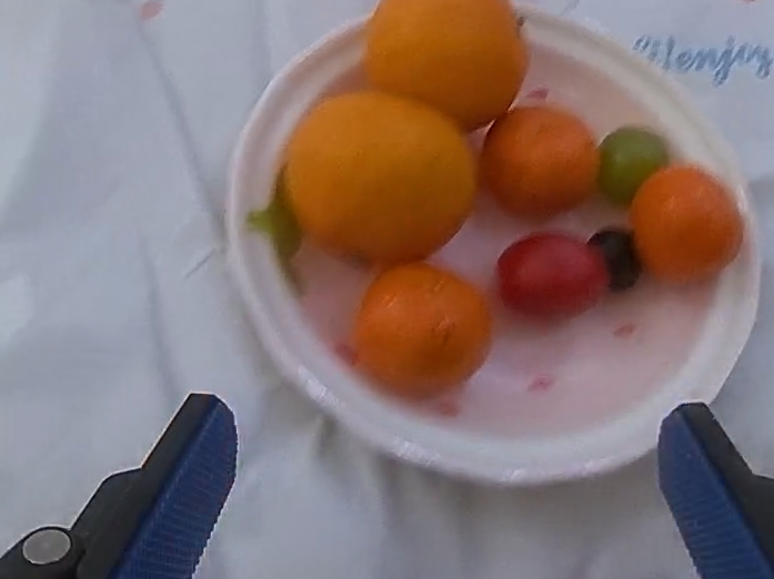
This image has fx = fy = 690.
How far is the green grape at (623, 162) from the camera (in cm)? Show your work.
Real size ≈ 3.1 cm
Edge pixels: (598, 188), (653, 133)
Size in pixels = √((653 - 598)² + (188 - 133)²) = 78 px
Depth = focal length × real size / size in pixels = 690 × 3.1 / 78 = 27.4 cm
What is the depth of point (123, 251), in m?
0.215
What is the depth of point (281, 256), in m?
0.225
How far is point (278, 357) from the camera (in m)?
0.200
